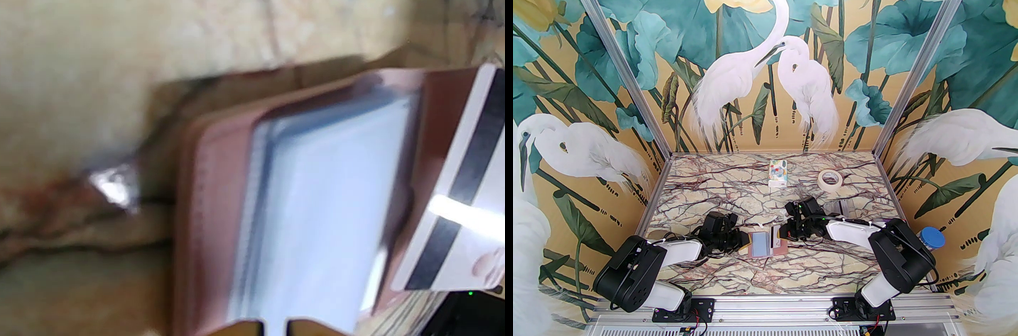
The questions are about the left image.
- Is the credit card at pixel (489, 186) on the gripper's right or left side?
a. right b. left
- a
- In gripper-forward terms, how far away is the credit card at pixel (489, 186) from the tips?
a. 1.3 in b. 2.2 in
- b
